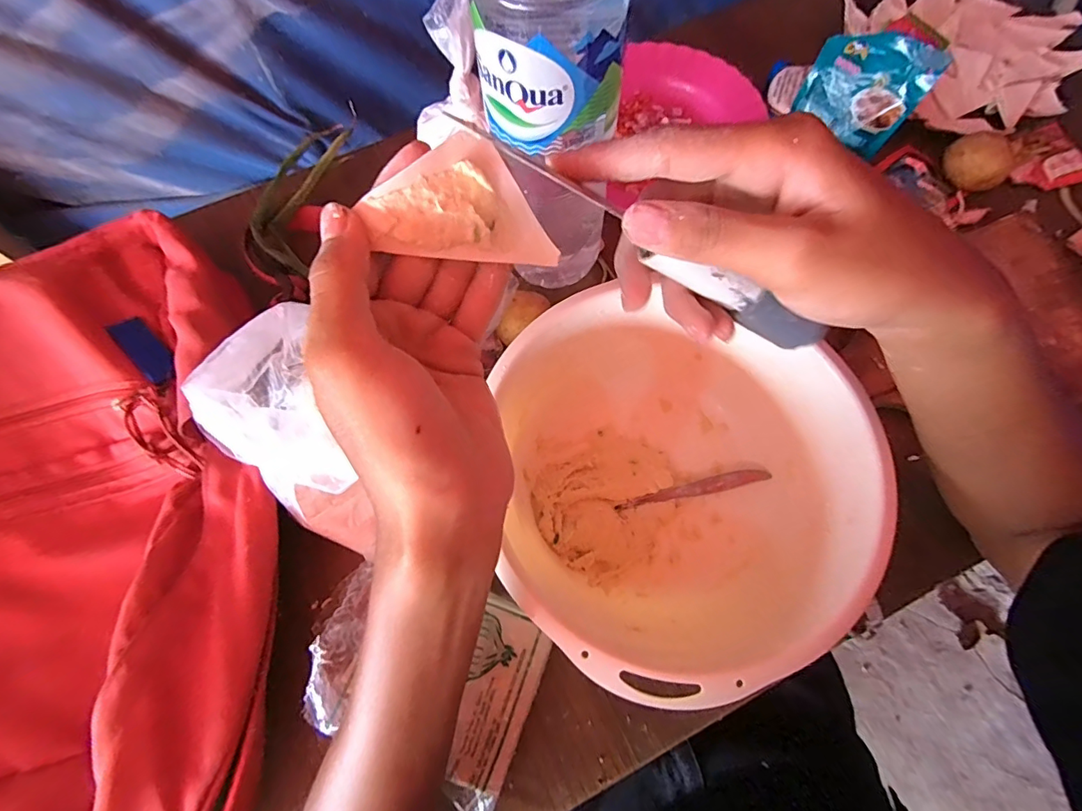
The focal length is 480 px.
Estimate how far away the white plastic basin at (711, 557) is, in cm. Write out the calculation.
Opposite edges: (657, 292), (657, 707)
Actual span ~ 28.4 cm
Apparent span = 707 - 292 = 415 px
Depth = focal length * actual span / apparent span = 480 * 28.4 / 415 = 32.8 cm
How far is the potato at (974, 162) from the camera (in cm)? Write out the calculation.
Opposite edges: (941, 163), (1016, 163)
Actual span ~ 6.9 cm
Apparent span = 1016 - 941 = 75 px
Depth = focal length * actual span / apparent span = 480 * 6.9 / 75 = 44.2 cm
